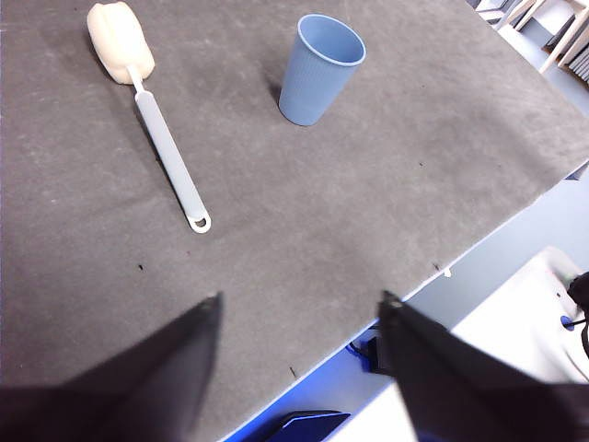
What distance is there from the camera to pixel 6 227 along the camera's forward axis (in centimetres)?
33.9

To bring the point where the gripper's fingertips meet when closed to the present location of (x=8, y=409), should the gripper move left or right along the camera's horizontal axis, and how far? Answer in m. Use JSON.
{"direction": "left", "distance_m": 0.038}

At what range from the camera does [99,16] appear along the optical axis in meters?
0.434

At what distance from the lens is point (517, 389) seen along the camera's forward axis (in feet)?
0.219

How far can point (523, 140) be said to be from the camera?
0.715 metres

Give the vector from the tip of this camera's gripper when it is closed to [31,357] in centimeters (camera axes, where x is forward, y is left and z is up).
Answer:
(16.5, 19.1, -7.0)

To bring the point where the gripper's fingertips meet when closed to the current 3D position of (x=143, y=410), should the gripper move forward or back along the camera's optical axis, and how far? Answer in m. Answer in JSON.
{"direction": "back", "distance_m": 0.052}

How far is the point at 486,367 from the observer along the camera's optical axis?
0.085 metres

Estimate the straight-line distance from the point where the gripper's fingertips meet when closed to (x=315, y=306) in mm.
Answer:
274

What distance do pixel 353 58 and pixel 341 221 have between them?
0.195 m

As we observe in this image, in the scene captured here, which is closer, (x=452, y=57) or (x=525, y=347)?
(x=525, y=347)

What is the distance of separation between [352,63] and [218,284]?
0.893 feet

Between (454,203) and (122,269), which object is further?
(454,203)

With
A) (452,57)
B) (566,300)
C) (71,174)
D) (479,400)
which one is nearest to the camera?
(479,400)

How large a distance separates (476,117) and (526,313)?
0.353m

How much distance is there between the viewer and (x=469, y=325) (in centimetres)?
45.5

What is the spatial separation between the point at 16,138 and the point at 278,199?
0.827ft

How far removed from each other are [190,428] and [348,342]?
1.000 ft

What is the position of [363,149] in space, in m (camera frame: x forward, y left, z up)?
(0.555, -0.083, 0.096)

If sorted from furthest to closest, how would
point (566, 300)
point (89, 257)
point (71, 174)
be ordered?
point (566, 300)
point (71, 174)
point (89, 257)

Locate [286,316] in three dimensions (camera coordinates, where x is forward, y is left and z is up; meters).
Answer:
(0.385, 0.013, -0.087)

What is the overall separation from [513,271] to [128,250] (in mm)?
477

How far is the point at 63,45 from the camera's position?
0.465 meters

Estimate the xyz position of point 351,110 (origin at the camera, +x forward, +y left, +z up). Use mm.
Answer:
(592, -71, 158)

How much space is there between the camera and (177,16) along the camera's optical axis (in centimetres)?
56.6

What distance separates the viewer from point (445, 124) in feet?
2.159

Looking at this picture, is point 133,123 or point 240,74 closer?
point 133,123
